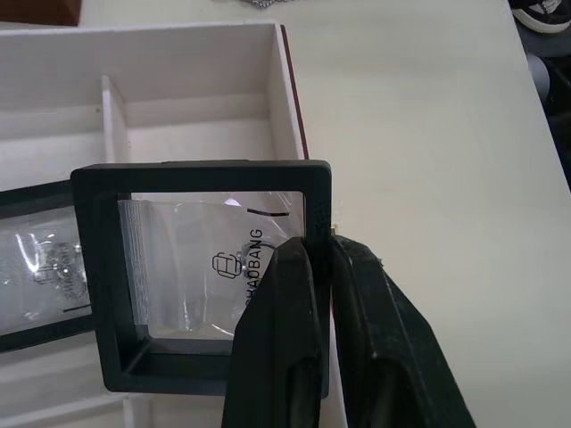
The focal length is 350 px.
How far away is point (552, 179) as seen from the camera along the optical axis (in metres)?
0.216

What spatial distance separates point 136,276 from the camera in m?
0.107

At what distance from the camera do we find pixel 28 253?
15.4 cm

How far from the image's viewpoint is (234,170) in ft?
0.302

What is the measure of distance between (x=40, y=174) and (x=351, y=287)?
0.172 metres

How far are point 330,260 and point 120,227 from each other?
0.061m

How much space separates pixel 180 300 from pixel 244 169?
0.161 ft

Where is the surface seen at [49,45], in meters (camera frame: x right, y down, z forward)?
(-0.095, -0.068, 0.140)

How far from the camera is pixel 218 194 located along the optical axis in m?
0.103

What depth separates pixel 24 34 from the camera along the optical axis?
0.441 feet

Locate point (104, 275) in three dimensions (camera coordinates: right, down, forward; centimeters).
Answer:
(-5.1, 1.7, 9.9)

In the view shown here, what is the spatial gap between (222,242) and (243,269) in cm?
1.1

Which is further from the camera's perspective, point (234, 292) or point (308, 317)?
point (234, 292)

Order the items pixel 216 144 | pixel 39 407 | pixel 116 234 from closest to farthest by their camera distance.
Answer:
pixel 116 234, pixel 39 407, pixel 216 144

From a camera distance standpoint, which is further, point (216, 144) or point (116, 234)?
point (216, 144)

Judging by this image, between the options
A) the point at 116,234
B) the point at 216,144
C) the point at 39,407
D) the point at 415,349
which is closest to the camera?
the point at 415,349

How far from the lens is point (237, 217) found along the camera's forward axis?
105 mm

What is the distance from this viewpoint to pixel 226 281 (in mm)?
110

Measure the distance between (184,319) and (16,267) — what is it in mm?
95

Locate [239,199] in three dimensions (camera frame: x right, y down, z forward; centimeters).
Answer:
(-1.4, -0.4, 10.4)

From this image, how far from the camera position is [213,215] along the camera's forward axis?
105 millimetres

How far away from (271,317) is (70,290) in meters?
0.127

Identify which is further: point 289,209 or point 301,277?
point 289,209
